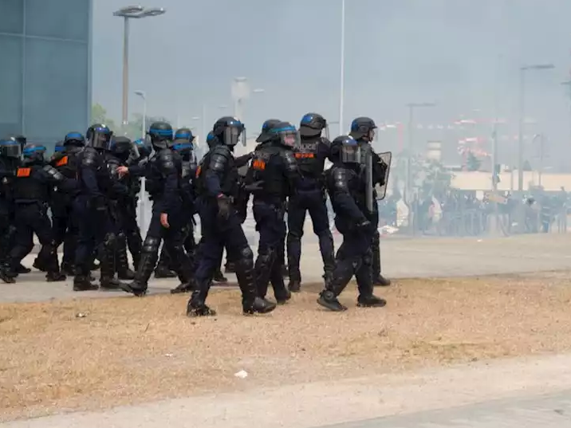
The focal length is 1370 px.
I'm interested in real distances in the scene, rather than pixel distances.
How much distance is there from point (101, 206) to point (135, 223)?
1.55 metres

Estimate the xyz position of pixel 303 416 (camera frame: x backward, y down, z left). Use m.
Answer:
(-7.76, 1.14, -0.10)

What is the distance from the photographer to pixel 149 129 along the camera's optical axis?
1479 cm

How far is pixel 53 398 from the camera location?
8483 millimetres

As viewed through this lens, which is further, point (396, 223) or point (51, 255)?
point (396, 223)

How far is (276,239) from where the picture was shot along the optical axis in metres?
12.9

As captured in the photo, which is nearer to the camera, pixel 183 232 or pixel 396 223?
pixel 183 232

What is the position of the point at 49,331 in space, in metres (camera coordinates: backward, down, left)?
(-11.49, 0.98, 1.95)

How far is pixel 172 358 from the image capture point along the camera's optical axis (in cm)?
1004

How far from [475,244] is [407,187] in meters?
37.3

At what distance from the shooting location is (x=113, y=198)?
49.5 ft

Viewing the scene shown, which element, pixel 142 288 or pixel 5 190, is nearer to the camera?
pixel 142 288

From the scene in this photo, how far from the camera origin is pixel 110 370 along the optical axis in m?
9.44

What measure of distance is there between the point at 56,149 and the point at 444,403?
952 cm

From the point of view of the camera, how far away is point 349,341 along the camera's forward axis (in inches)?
429

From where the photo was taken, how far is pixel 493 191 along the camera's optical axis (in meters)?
51.5

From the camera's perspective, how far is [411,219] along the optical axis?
4143 cm

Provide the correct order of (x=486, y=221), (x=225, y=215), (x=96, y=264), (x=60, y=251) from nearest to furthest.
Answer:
(x=225, y=215) → (x=96, y=264) → (x=60, y=251) → (x=486, y=221)

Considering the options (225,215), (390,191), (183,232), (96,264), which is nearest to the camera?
(225,215)

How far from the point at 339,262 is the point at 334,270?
106 millimetres

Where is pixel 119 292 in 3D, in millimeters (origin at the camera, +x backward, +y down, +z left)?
(-14720, 831, 1766)

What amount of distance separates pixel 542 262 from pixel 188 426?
1308 centimetres

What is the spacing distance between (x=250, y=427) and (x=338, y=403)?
0.89m
